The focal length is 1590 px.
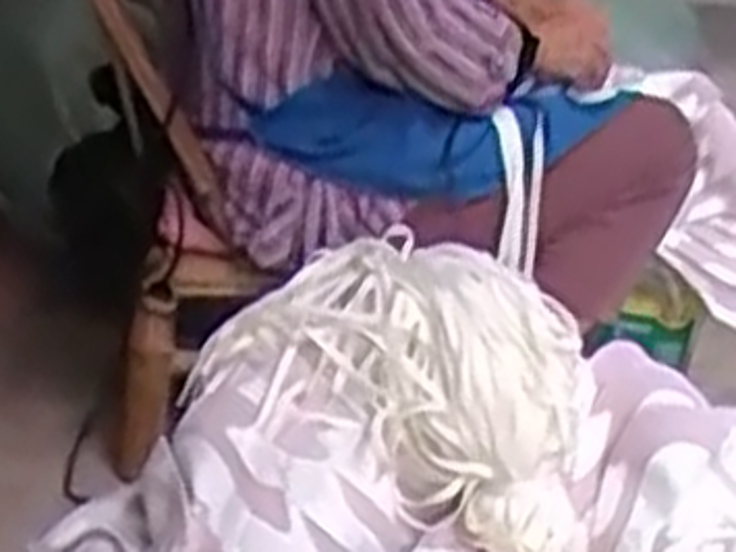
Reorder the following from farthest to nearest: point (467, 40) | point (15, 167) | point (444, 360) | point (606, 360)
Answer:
point (15, 167)
point (467, 40)
point (606, 360)
point (444, 360)

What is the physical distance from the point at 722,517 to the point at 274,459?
0.336m

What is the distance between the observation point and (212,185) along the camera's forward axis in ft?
4.890

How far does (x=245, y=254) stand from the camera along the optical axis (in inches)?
58.44

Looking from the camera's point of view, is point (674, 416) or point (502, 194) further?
point (502, 194)

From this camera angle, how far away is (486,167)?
4.893 ft

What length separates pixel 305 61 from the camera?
4.737ft

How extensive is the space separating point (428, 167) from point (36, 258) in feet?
2.074

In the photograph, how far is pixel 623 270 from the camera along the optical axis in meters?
1.574

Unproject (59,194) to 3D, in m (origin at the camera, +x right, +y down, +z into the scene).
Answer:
(-0.326, -0.086, 1.698)

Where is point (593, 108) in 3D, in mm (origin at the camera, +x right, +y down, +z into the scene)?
(209, -154, 1473)

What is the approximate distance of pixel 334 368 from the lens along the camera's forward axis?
116.6 centimetres

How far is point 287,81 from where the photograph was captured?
1461 millimetres

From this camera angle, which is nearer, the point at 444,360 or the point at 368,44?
the point at 444,360

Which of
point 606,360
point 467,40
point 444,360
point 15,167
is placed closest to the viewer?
point 444,360

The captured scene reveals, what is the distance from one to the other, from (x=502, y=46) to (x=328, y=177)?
19.5 cm

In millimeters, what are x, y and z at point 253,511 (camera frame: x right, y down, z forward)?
(-80, 165, 1110)

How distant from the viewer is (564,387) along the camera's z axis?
3.838 ft

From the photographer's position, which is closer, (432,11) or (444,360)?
(444,360)

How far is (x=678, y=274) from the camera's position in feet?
5.290

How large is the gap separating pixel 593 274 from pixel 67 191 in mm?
558

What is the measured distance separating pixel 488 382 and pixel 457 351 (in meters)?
0.032

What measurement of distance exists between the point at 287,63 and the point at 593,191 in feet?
1.032
